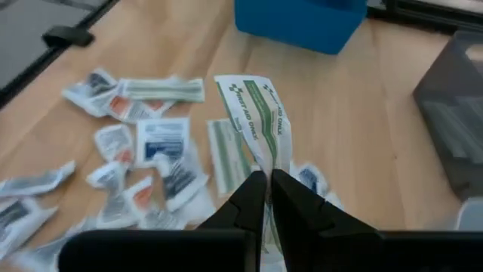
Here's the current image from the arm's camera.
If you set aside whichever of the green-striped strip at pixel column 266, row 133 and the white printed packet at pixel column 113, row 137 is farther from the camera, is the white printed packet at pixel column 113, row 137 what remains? no
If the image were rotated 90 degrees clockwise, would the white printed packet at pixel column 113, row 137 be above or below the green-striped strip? above
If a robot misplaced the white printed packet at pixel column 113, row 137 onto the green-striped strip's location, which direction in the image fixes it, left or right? left
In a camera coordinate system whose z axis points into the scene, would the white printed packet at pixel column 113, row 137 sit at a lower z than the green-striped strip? no
